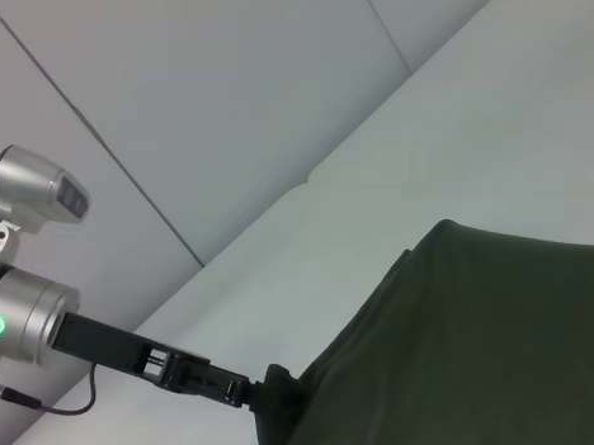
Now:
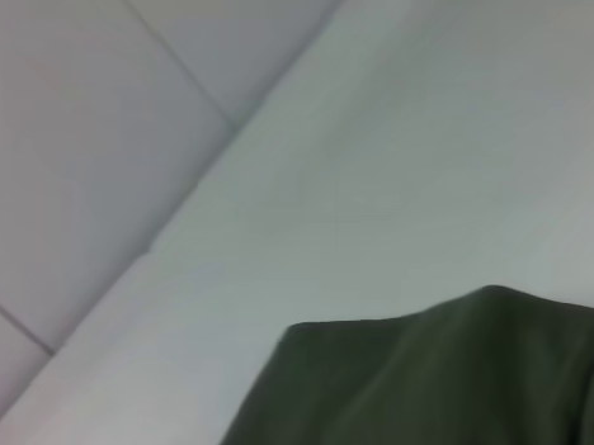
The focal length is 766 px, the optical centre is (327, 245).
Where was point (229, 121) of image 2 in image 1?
[404, 63]
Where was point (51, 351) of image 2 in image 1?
[202, 264]
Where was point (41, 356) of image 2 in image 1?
[195, 266]
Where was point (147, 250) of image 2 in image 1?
[304, 183]
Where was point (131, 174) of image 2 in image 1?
[301, 104]
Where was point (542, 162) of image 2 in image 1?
out of view
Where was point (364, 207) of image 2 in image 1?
[554, 177]
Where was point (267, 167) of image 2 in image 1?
[442, 118]
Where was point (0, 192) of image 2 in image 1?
[178, 104]
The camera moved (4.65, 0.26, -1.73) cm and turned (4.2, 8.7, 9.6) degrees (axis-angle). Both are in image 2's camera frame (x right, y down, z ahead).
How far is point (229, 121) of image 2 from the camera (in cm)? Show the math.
In image 1: (404, 63)
Lens distortion: small
With the camera's turn undone = (404, 63) rotated by (-4.2, -8.7, -9.6) degrees = (261, 121)
Parallax in x = 261 - 229 = 32 px
Pixels from centre = 261 - 327 = -66 px
Depth = (focal length * move right - pixels from centre * move ahead) / parallax = (766 * 4.65 - (-66) * (-1.73)) / 32 = (3561.9 - 114.18) / 32 = 3447.72 / 32 = 107.7 cm
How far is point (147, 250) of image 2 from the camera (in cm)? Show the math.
In image 1: (304, 183)
Lens distortion: small
With the camera's turn undone = (304, 183) rotated by (-4.2, -8.7, -9.6) degrees = (181, 253)
Parallax in x = 181 - 147 = 34 px
Pixels from centre = 181 - 327 = -146 px
Depth = (focal length * move right - pixels from centre * move ahead) / parallax = (766 * 4.65 - (-146) * (-1.73)) / 34 = (3561.9 - 252.58) / 34 = 3309.32 / 34 = 97.3 cm
